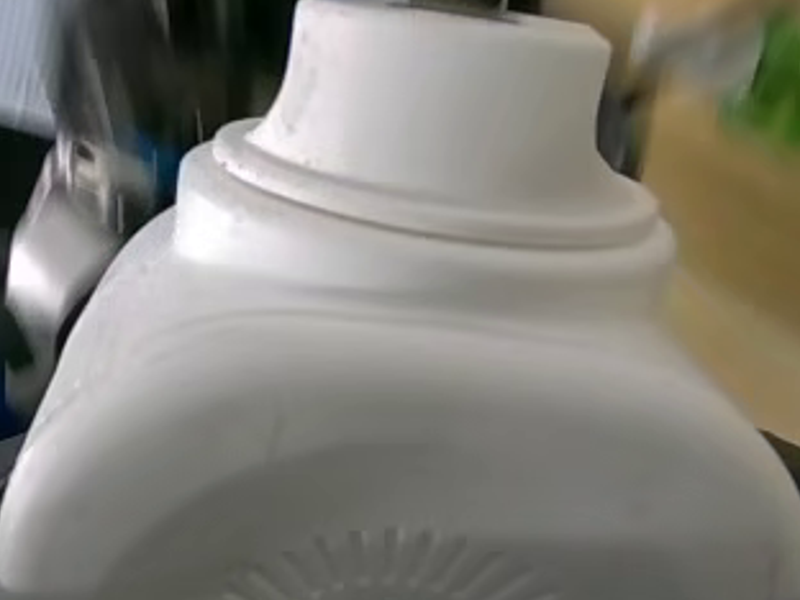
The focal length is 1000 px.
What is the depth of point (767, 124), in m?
0.369
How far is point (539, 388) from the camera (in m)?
0.062
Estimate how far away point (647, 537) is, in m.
0.065
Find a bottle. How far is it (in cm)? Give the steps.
Position in the image: (406, 578)
Opposite edges: (14, 478), (788, 478)
Apparent size = 788 − 14 = 774 px
True size ≈ 5.2 cm
Depth = focal length × true size / apparent size = 1000 × 5.2 / 774 = 6.7 cm
